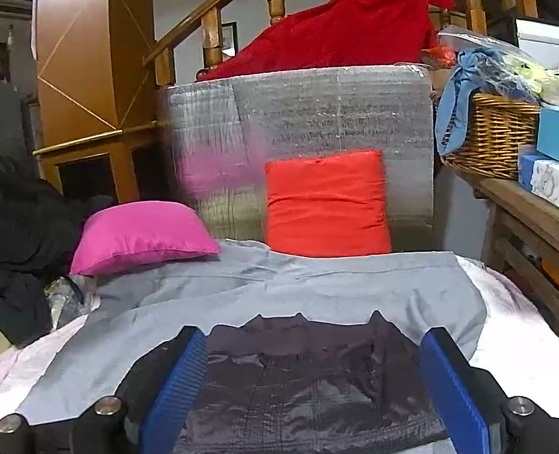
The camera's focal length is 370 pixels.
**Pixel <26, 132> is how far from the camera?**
~398.4 centimeters

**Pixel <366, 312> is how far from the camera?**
~77.9 centimeters

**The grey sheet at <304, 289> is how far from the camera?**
~91.6 centimeters

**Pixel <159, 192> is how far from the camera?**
~143.0 centimeters

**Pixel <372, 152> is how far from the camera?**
~126.1 centimeters

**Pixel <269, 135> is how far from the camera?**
~131.5 centimeters

